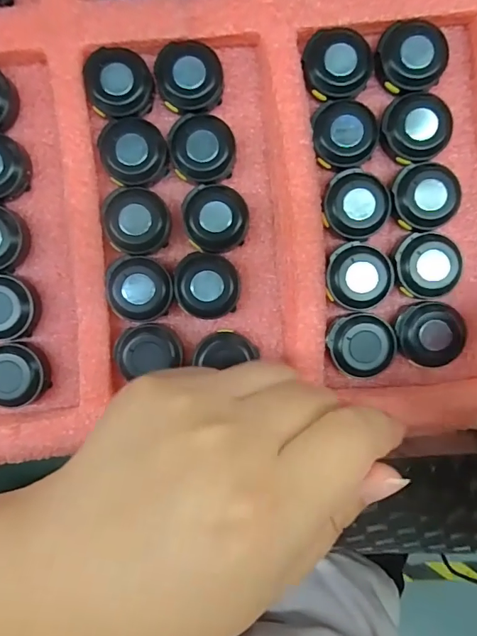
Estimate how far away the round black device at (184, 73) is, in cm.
20.2
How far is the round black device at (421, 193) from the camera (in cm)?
20.3
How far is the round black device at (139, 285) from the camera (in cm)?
20.6
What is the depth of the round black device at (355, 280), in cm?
20.5
